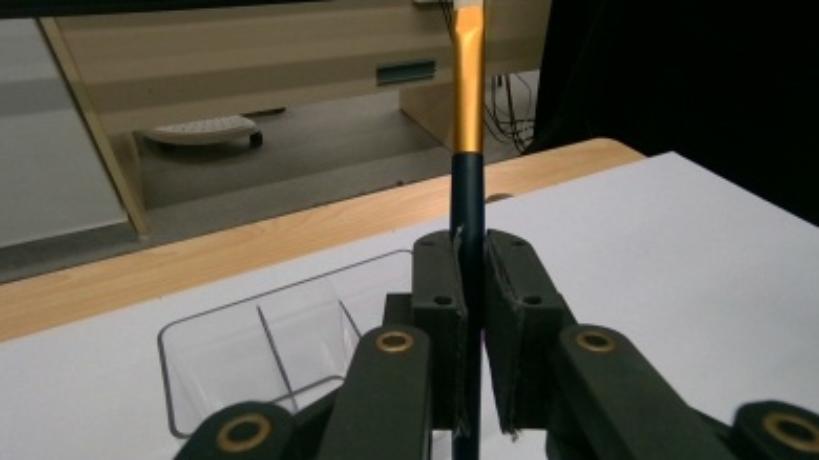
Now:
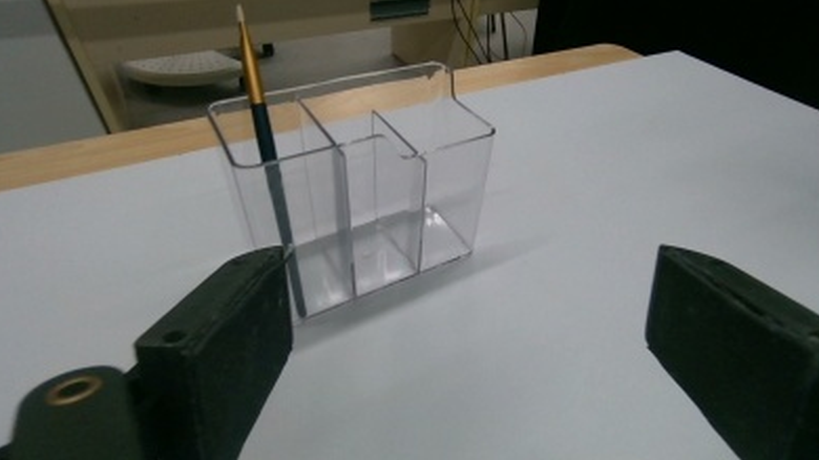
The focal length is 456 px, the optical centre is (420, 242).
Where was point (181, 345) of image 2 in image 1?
on the gripper
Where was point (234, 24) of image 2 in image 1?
[245, 92]
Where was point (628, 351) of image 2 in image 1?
out of view
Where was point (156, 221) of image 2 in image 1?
[126, 389]
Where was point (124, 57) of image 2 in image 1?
[138, 126]
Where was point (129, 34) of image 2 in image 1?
[142, 105]
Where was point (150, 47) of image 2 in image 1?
[162, 116]
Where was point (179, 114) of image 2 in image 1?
[190, 172]
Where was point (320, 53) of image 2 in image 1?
[330, 109]
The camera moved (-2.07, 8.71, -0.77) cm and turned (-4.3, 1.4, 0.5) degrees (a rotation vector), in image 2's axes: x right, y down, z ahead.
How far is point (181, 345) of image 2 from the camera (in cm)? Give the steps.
In image 1: it moves with the camera, so can't triangulate
Estimated depth ≈ 6.0 cm
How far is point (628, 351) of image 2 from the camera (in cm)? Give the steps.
In image 1: out of view, so can't triangulate
Estimated depth ≈ 23.9 cm
